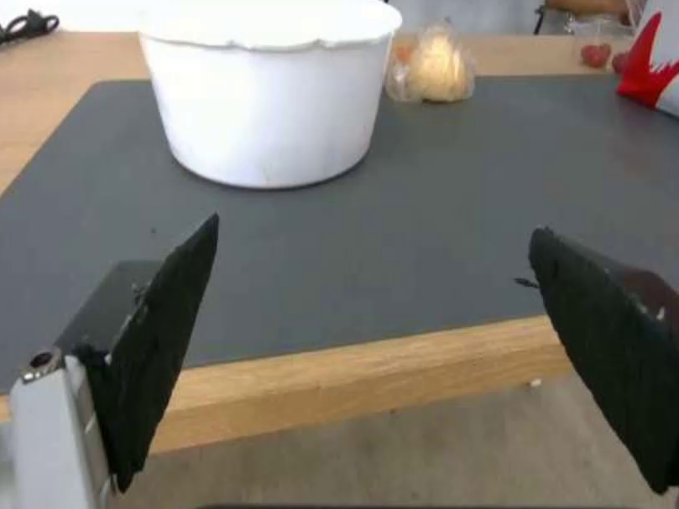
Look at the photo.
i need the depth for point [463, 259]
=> 27.4 cm
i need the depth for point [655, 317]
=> 7.9 cm
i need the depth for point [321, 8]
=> 42.9 cm
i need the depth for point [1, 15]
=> 66.4 cm
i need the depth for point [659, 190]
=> 35.9 cm
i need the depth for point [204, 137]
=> 30.6 cm
